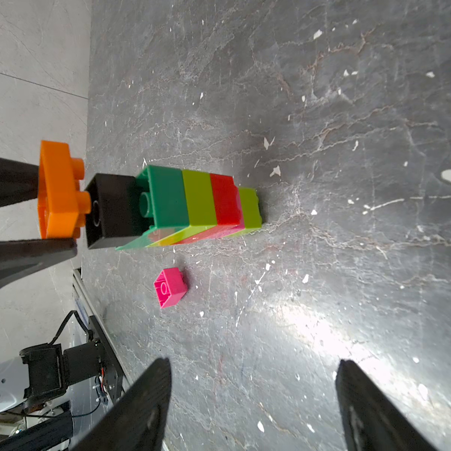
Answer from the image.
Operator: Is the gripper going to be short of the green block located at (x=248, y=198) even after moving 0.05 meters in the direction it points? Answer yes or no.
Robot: Yes.
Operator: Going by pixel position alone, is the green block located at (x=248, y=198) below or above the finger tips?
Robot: Above.
